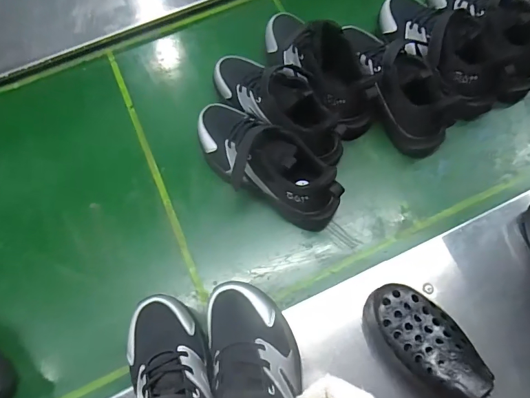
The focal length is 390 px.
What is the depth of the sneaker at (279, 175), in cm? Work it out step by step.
Edge pixels: (198, 117), (338, 207)
Physical size across the view ≈ 24.4 cm
Size in pixels = sqrt((338 - 198)^2 + (207 - 117)^2) = 166 px
Distance = focal length * physical size / size in pixels = 390 * 24.4 / 166 = 57.3 cm
